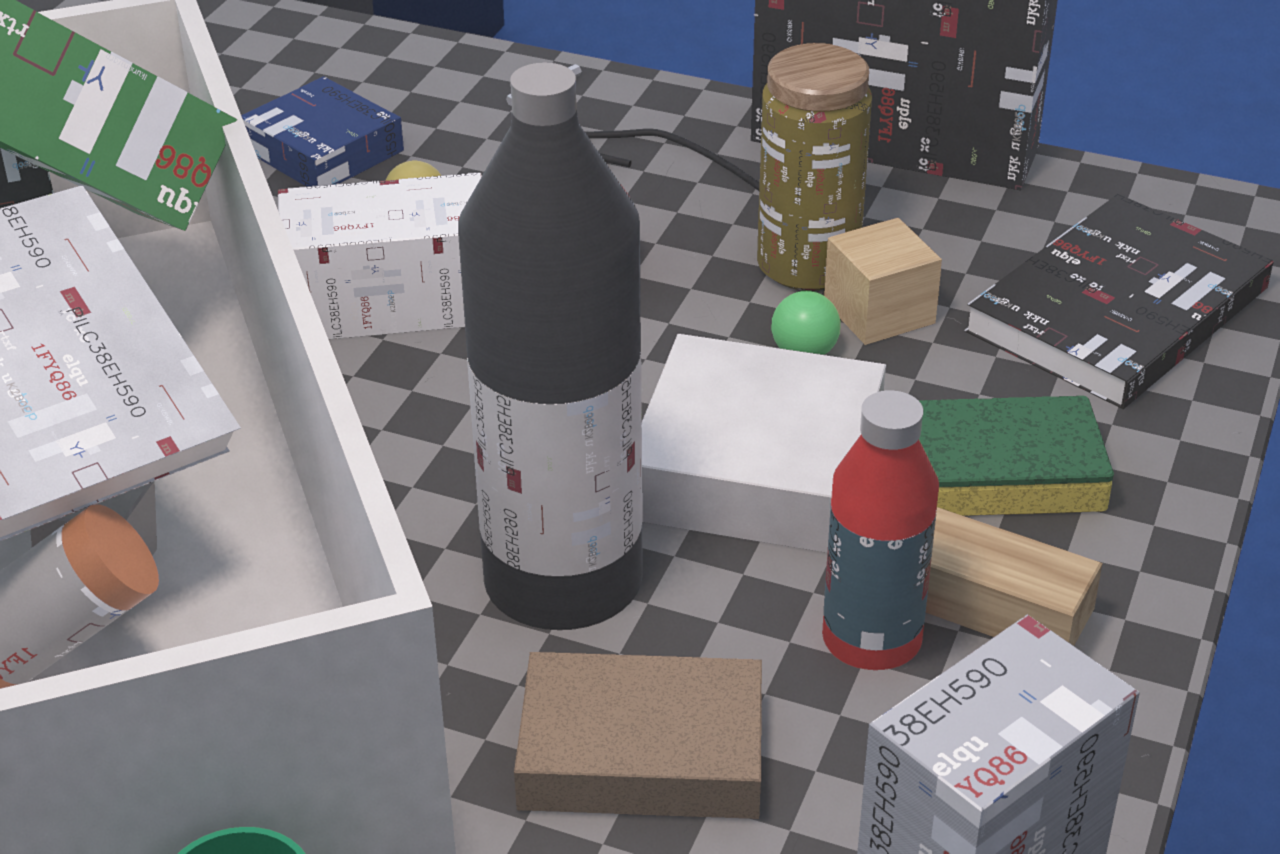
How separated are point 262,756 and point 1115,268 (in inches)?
26.89

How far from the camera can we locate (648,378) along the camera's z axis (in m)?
1.291

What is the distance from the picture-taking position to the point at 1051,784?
0.848 meters

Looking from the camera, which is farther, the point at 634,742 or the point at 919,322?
the point at 919,322

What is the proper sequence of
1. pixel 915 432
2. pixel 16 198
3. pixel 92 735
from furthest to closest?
1. pixel 16 198
2. pixel 915 432
3. pixel 92 735

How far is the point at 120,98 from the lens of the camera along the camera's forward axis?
116.3cm

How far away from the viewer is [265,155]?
1.482 metres

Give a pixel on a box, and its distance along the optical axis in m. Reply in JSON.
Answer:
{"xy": [380, 252], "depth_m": 1.288}

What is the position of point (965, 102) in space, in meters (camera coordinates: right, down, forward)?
(0.222, -0.222, 1.426)

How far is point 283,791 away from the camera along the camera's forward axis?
930 mm

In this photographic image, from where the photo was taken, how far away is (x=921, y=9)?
1.395 m

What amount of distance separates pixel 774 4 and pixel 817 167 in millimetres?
188

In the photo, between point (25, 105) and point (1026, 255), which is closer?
point (25, 105)

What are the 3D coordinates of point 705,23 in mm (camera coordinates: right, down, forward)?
(107, -659, 3412)

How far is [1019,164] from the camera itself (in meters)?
1.441

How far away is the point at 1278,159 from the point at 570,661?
7.538ft

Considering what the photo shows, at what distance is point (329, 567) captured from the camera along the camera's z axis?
3.793 feet

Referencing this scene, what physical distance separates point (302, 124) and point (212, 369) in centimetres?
25.2
